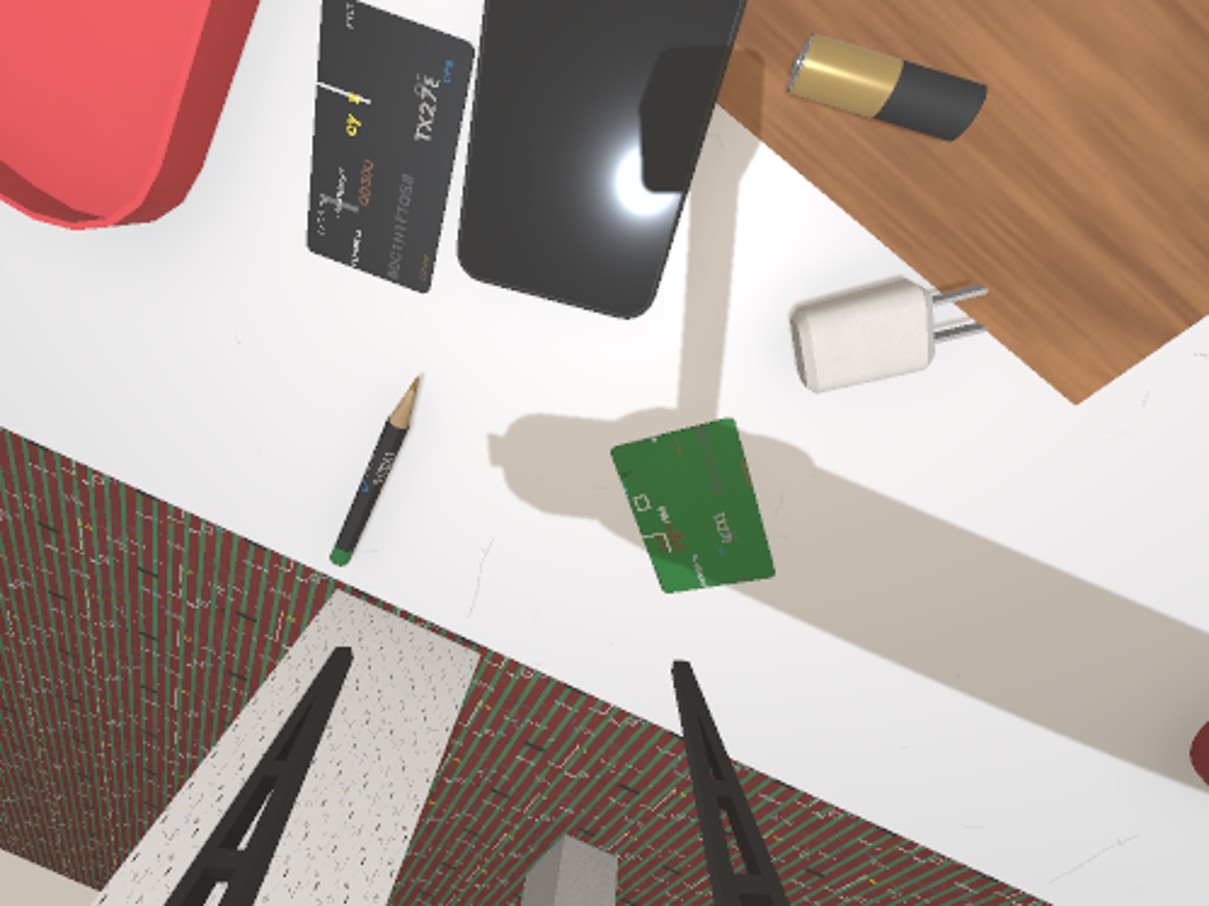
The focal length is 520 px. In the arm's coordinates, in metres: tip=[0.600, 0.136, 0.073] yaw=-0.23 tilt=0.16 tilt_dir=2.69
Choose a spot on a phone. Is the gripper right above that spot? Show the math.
Phone: at (614, 15)
Going straight down, the gripper lands at: (580, 439)
Gap right in the image: about 0.004 m
Gap up in the image: about 0.147 m
Image right, in the arm's axes = (cos(yaw), sin(yaw)) = (cos(-0.23), sin(-0.23)) = (0.974, -0.228)
Image up, in the arm's axes = (-sin(yaw), cos(yaw)) = (0.228, 0.974)
Move = gap right * image right + gap up * image up = 0.004 * (0.974, -0.228) + 0.147 * (0.228, 0.974) = (0.037, 0.142) m
Goal = tip + move = (0.600, 0.136) + (0.037, 0.142) = (0.637, 0.278) m
Distance to move = sqrt(0.037^2 + 0.142^2) = 0.147 m
Lined up (within 0.02 m)? 0.147 >= 0.02, so no
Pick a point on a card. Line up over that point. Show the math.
Card: at (696, 507)
Going straight down, the gripper lands at: (580, 439)
Gap right in the image: about 0.053 m
Gap up in the image: about -0.027 m
Image right, in the arm's axes = (cos(yaw), sin(yaw)) = (cos(-0.23), sin(-0.23)) = (0.974, -0.228)
Image up, in the arm's axes = (-sin(yaw), cos(yaw)) = (0.228, 0.974)
Move = gap right * image right + gap up * image up = 0.053 * (0.974, -0.228) + (-0.027) * (0.228, 0.974) = (0.045, -0.038) m
Goal = tip + move = (0.600, 0.136) + (0.045, -0.038) = (0.645, 0.098) m
Distance to move = sqrt(0.045^2 + (-0.038)^2) = 0.059 m
Lined up before moving (within 0.02 m)? 0.059 >= 0.02, so no
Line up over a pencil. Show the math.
Pencil: at (374, 478)
Going straight down, the gripper lands at: (580, 439)
Gap right in the image: about -0.097 m
Gap up in the image: about -0.027 m
Image right, in the arm's axes = (cos(yaw), sin(yaw)) = (cos(-0.23), sin(-0.23)) = (0.974, -0.228)
Image up, in the arm's axes = (-sin(yaw), cos(yaw)) = (0.228, 0.974)
Move = gap right * image right + gap up * image up = -0.097 * (0.974, -0.228) + (-0.027) * (0.228, 0.974) = (-0.101, -0.004) m
Goal = tip + move = (0.600, 0.136) + (-0.101, -0.004) = (0.499, 0.132) m
Distance to move = sqrt((-0.101)^2 + (-0.004)^2) = 0.101 m
Lined up before moving (within 0.02 m)? 0.101 >= 0.02, so no
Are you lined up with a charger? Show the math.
Charger: at (873, 335)
Going straight down, the gripper lands at: (580, 439)
Gap right in the image: about 0.096 m
Gap up in the image: about 0.061 m
Image right, in the arm's axes = (cos(yaw), sin(yaw)) = (cos(-0.23), sin(-0.23)) = (0.974, -0.228)
Image up, in the arm's axes = (-sin(yaw), cos(yaw)) = (0.228, 0.974)
Move = gap right * image right + gap up * image up = 0.096 * (0.974, -0.228) + 0.061 * (0.228, 0.974) = (0.107, 0.038) m
Goal = tip + move = (0.600, 0.136) + (0.107, 0.038) = (0.707, 0.174) m
Distance to move = sqrt(0.107^2 + 0.038^2) = 0.114 m
Lined up (within 0.02 m)? 0.114 >= 0.02, so no
